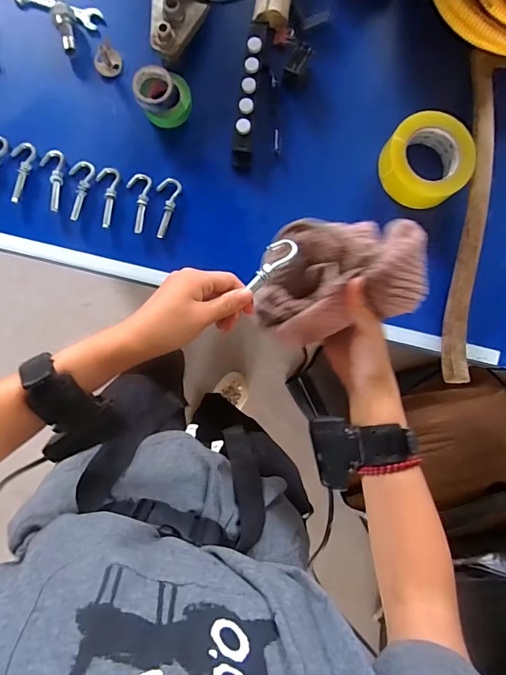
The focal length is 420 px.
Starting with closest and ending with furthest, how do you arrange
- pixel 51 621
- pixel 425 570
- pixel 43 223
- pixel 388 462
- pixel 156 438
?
1. pixel 51 621
2. pixel 425 570
3. pixel 388 462
4. pixel 156 438
5. pixel 43 223

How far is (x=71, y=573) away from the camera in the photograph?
22.0cm

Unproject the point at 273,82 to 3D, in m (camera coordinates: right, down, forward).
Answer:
(0.029, -0.364, 0.601)

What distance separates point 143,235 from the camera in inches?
23.27

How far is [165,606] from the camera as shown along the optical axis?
221 mm

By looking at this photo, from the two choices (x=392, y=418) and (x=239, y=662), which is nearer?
(x=239, y=662)

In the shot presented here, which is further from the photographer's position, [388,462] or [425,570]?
[388,462]

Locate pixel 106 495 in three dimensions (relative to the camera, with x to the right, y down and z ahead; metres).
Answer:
(-0.134, 0.144, 0.384)

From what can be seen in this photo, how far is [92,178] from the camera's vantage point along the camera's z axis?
23.19 inches

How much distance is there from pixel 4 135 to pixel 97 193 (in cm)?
15.2

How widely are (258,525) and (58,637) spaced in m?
0.243

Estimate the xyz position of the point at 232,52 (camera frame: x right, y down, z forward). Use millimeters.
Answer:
(-28, -400, 589)

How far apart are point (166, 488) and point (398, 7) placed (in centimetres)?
76.0

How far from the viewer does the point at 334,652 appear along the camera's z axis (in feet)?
0.882

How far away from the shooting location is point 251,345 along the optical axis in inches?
54.88

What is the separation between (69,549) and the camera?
247mm

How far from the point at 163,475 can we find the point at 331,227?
11.31 inches

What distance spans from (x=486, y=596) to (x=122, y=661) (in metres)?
1.583

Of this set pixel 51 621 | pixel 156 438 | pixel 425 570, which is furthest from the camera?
pixel 156 438

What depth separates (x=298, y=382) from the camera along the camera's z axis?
137.5cm

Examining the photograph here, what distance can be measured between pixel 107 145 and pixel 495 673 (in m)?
1.780

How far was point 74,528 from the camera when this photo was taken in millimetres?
279

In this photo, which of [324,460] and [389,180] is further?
[389,180]
